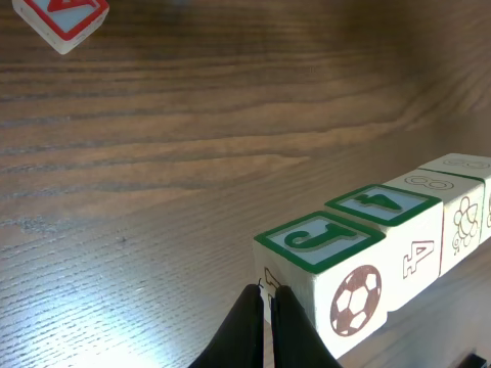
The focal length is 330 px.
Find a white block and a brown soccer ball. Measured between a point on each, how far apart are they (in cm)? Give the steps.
White block: pixel (457, 190), depth ~ 12.4 cm
Brown soccer ball: pixel (355, 301), depth ~ 9.2 cm
Gap across the image ~ 5.6 cm
Depth gap = 12.4 - 9.2 = 3.2 cm
Total distance = sqrt(gap across the image**2 + depth gap**2) = sqrt(5.6**2 + 3.2**2) = 6.4 cm
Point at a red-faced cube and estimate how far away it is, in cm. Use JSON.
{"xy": [64, 19], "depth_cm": 15.5}
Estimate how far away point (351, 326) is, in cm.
9.2
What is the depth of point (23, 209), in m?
0.18
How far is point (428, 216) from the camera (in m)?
0.11
